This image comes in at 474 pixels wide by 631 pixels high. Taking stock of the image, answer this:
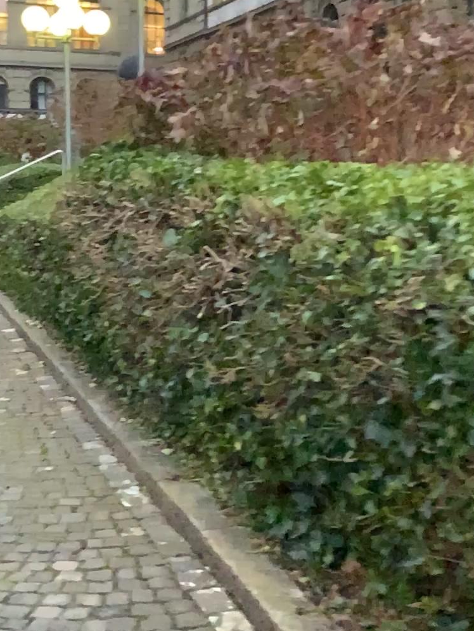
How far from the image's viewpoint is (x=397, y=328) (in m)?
2.94

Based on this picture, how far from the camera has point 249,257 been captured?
13.4 feet

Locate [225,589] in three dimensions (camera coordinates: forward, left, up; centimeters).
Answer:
(354, 3, -92)

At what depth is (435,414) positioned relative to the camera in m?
2.72

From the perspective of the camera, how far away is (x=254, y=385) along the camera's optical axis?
3.79 m

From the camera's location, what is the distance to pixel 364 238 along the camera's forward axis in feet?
10.8

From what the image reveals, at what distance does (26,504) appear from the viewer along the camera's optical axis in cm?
453

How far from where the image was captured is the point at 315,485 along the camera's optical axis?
3550 millimetres

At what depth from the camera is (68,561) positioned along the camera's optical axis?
3.89 meters

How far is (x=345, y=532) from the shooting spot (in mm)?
3446
